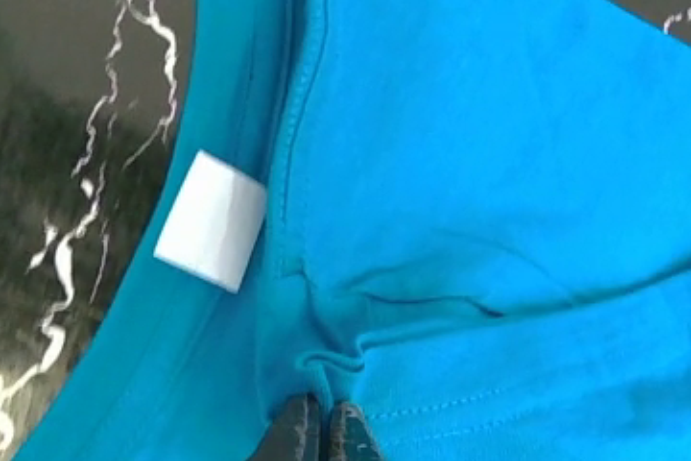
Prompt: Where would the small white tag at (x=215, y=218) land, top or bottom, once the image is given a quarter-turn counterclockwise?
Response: bottom

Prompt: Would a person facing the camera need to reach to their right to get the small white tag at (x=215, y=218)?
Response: yes

